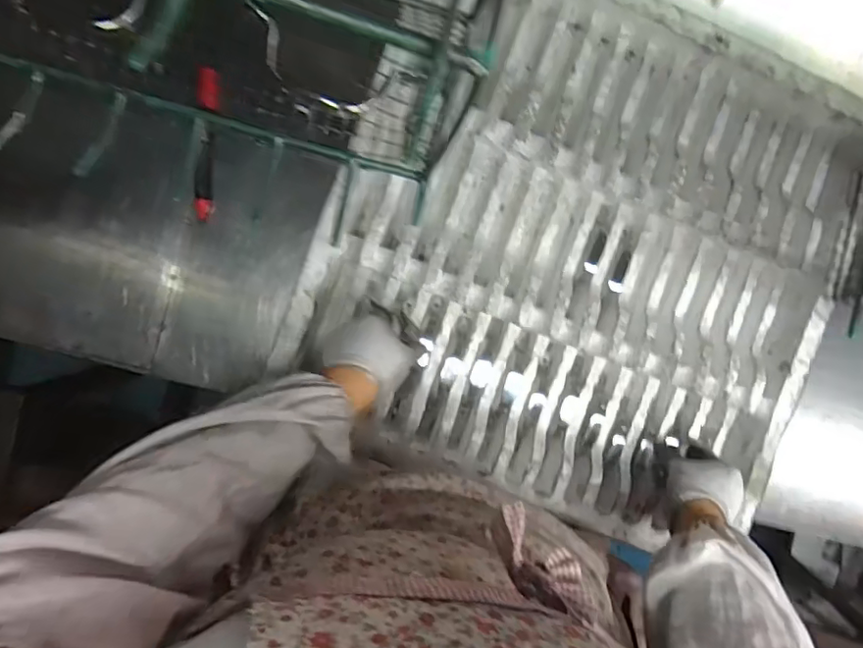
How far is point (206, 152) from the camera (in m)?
0.591
